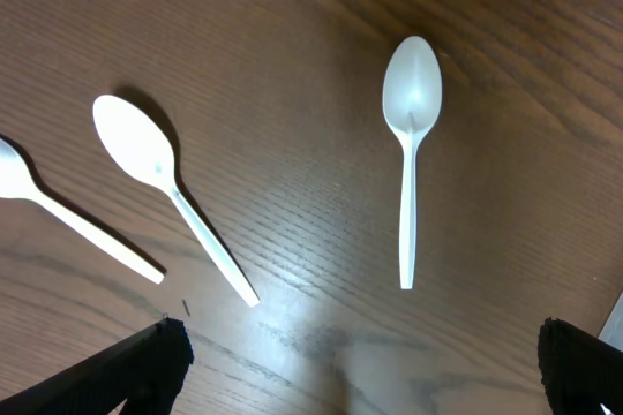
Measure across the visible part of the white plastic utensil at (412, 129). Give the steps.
True span: about 16.8 cm
Endpoints: (412, 37), (412, 286)
Span in pixels = 286 - 37 = 249 px
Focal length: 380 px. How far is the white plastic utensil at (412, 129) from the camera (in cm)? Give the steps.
Depth = focal length * true span / span in pixels = 380 * 16.8 / 249 = 25.6 cm
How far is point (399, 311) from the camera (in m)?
0.28
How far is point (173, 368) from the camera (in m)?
0.09
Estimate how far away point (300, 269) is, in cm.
27.0
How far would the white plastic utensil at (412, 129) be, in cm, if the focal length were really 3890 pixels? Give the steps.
Depth = focal length * true span / span in pixels = 3890 * 16.8 / 249 = 262.5 cm
